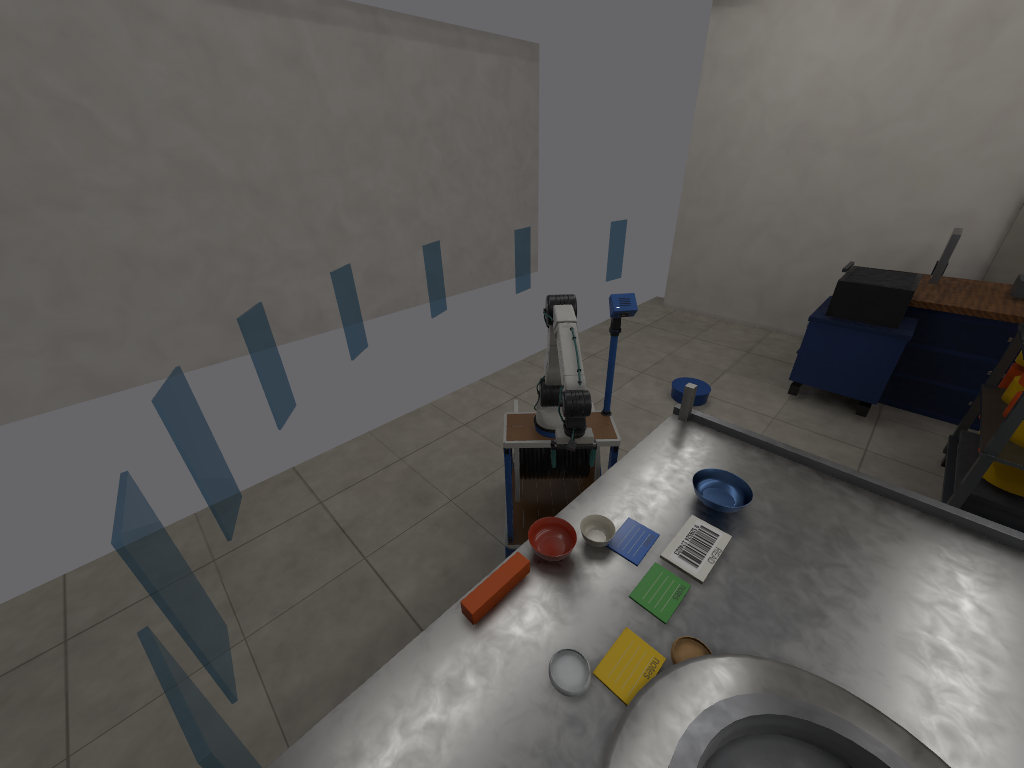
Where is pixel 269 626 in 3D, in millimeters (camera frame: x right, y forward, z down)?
(-1158, 1929, 1158)

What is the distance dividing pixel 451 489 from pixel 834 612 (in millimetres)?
2059

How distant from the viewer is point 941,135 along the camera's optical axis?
11.269ft

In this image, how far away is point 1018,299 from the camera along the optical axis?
3021 mm

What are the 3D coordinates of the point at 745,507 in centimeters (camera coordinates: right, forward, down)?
(80.6, 139.4, 42.6)

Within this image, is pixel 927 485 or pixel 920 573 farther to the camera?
pixel 927 485

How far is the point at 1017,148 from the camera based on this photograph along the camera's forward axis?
125.58 inches

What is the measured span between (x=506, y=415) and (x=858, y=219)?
4.379 m

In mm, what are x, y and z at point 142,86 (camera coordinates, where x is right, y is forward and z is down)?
(-3145, 3440, -2533)

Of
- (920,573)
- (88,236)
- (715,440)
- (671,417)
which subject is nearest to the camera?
(920,573)

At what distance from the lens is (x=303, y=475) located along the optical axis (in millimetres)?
2855

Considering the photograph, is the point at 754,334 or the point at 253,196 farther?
the point at 754,334

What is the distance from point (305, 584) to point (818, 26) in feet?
19.828

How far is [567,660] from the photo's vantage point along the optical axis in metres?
0.984

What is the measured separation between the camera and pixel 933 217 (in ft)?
11.928

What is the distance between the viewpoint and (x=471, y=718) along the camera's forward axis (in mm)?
889

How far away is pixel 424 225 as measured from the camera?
573.5 centimetres

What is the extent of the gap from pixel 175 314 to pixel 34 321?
37.17 inches

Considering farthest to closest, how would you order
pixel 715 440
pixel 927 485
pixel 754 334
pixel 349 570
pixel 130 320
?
pixel 754 334, pixel 130 320, pixel 927 485, pixel 349 570, pixel 715 440

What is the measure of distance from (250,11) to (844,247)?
6204 mm

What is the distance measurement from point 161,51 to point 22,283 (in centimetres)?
226.9

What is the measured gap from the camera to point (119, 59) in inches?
130.07

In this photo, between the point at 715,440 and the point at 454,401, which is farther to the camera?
the point at 454,401
